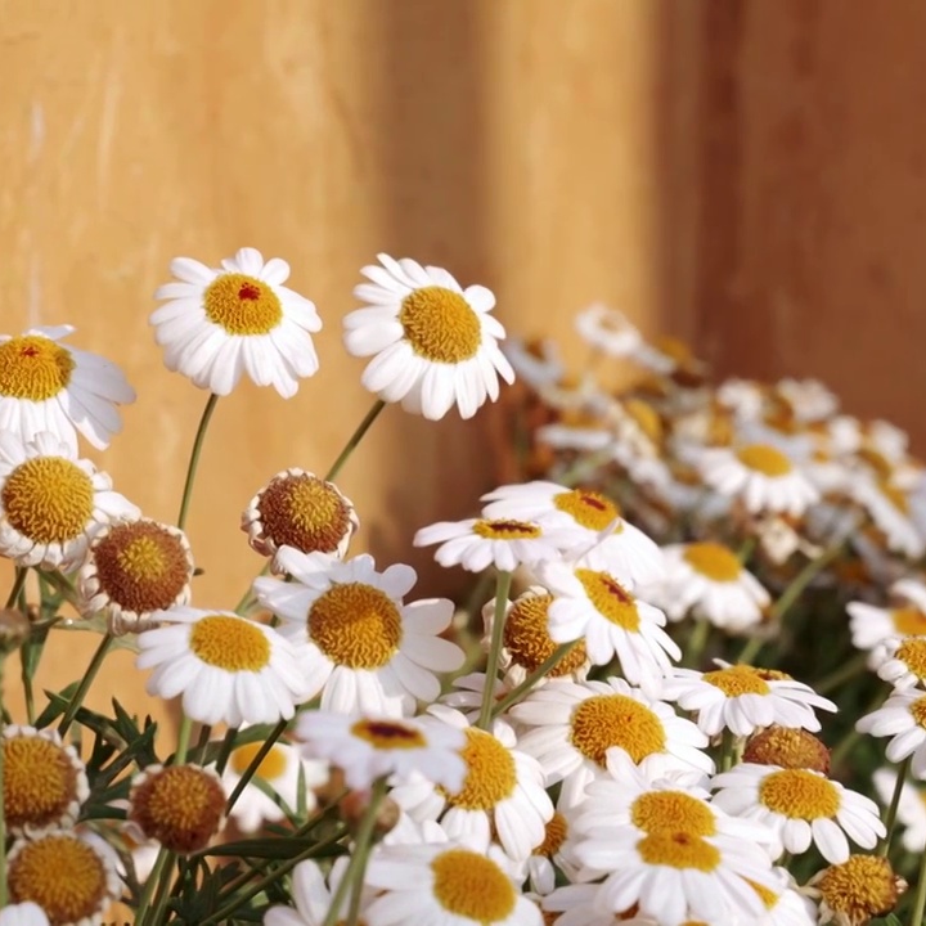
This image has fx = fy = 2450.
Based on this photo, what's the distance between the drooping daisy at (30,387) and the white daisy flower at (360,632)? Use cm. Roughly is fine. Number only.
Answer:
7
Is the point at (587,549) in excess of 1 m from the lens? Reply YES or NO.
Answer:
NO
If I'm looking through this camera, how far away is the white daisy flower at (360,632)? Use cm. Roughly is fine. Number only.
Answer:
40
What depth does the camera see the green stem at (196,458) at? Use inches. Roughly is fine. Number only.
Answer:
17
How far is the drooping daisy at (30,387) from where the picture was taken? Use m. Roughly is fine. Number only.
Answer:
0.43
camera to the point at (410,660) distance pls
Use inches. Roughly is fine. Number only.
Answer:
16
